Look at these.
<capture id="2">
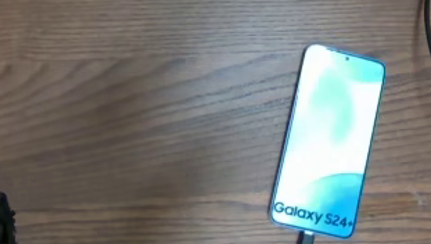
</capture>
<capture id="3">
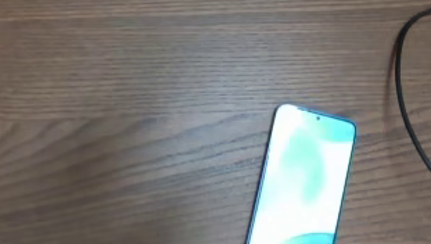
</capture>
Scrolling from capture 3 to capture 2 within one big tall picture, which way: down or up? Down
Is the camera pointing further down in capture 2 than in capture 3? Yes
